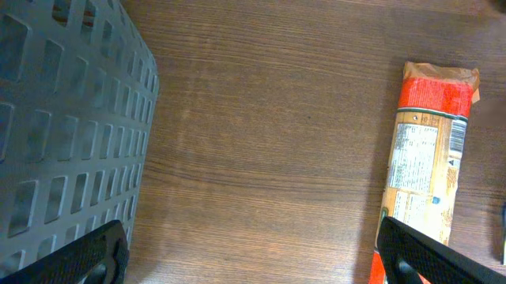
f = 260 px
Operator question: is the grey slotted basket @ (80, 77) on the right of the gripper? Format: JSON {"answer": false}
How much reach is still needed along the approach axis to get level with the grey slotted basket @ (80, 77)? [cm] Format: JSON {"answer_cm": 10.8}
